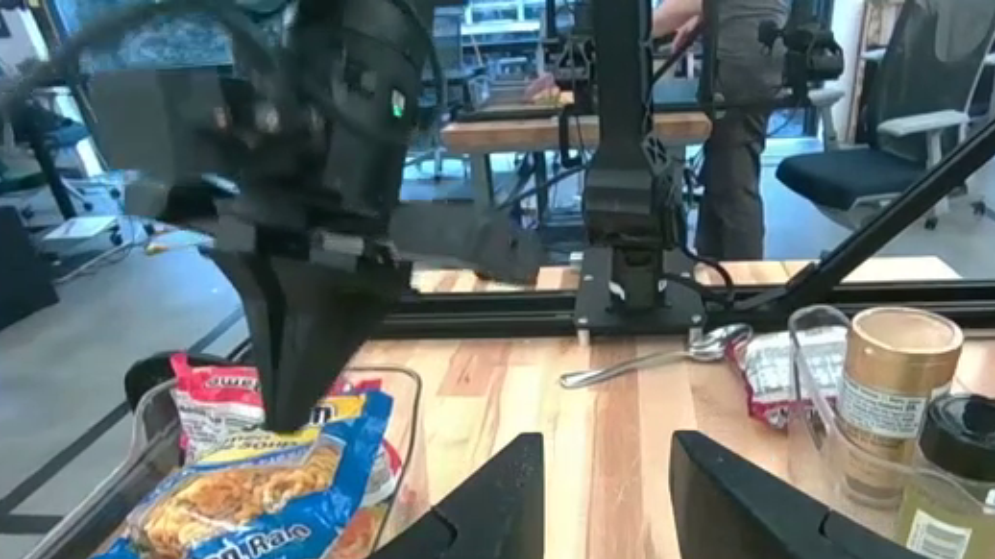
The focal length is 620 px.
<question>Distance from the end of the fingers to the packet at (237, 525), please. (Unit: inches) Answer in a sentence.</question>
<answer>The straight-line distance between the gripper tips and the packet at (237, 525) is 8.4 inches.</answer>
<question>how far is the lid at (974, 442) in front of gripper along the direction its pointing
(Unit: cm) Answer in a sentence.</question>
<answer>In the pointing direction, the distance still to close between the jaws and the lid at (974, 442) is 15.1 centimeters.</answer>
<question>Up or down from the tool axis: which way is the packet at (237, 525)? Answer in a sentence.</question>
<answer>For pointing at the packet at (237, 525), the required vertical shift in the gripper's own frame is down.</answer>
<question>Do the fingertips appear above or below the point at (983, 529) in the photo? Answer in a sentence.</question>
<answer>In the photo, the fingertips are above the point at (983, 529).</answer>
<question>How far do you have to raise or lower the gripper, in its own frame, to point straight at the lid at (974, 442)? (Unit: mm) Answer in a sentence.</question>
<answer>The up/down offset of the lid at (974, 442) from the tool axis, in the gripper frame, is 78 millimeters down.</answer>
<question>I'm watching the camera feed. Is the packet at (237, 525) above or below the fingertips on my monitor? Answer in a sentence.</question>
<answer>In the image, the packet at (237, 525) is below the fingertips.</answer>
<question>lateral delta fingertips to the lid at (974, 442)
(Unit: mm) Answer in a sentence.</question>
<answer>I need to move sideways to line up with the lid at (974, 442), and the move is 177 millimeters right.</answer>
